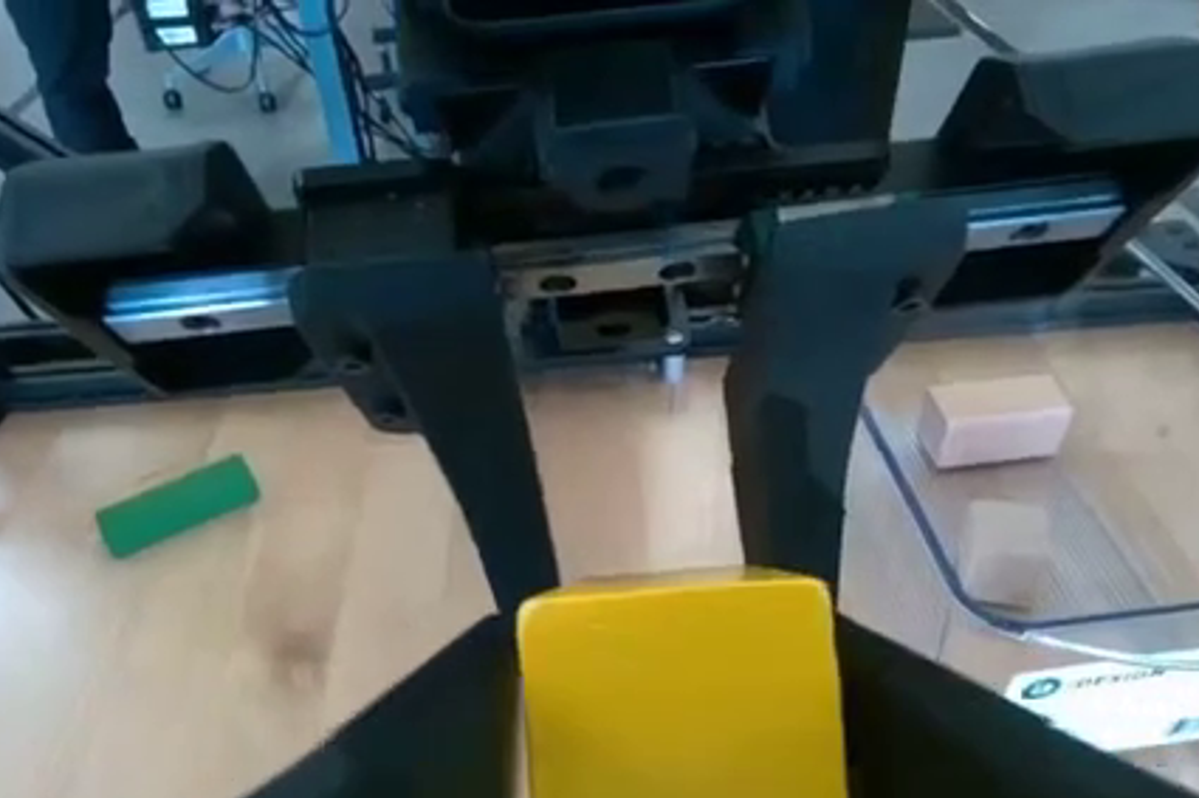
The length of the tan block @ (x=991, y=421) is about 6.8 centimetres.
Measured from the camera, the yellow block @ (x=684, y=692) is 8.6 centimetres away.
The breadth of the tan block @ (x=991, y=421) is about 3.8 centimetres.
The camera is separated from the tan block @ (x=991, y=421) by 42.3 centimetres.
The distance of the yellow block @ (x=684, y=692) from the tan block @ (x=991, y=421) is about 38.6 centimetres.
